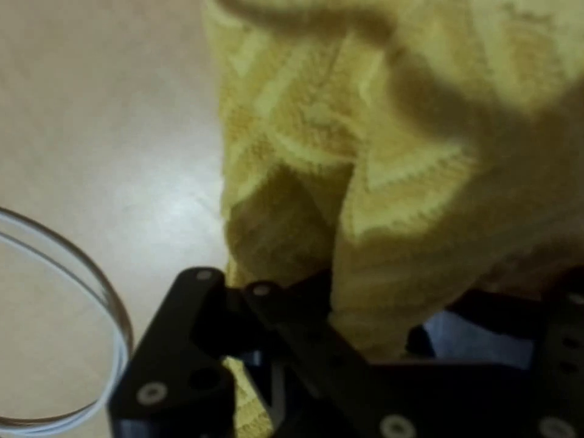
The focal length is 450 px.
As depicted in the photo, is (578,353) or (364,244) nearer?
(578,353)

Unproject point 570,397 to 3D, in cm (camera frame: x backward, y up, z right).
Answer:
(-7.6, -3.0, 4.7)

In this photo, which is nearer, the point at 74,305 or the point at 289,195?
the point at 289,195

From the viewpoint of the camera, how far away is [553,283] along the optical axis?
12.7 cm

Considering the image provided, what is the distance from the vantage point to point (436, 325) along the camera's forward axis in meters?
0.124

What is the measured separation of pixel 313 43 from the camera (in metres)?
0.125

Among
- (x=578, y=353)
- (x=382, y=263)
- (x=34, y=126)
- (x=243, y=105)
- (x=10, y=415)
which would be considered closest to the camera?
(x=578, y=353)

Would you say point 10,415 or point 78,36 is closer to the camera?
point 78,36

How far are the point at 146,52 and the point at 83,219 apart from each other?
72 millimetres

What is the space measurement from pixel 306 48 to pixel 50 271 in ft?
0.465

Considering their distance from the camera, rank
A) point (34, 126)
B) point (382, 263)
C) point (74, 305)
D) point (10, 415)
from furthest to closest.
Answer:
1. point (10, 415)
2. point (74, 305)
3. point (34, 126)
4. point (382, 263)

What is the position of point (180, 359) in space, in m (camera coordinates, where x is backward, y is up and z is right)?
(-0.091, -0.029, -0.023)

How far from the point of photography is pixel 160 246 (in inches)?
6.94

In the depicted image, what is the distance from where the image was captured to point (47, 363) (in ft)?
0.696

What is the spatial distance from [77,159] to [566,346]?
161 millimetres

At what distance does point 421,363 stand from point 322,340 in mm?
22

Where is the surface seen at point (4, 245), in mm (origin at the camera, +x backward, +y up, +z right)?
(-185, -11, -120)

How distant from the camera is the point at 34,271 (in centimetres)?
18.9

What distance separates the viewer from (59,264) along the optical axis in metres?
0.186

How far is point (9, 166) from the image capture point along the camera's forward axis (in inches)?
6.68

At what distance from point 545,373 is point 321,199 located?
0.243ft

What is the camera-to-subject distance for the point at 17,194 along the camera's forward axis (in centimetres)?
17.5

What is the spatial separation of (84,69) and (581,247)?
165mm
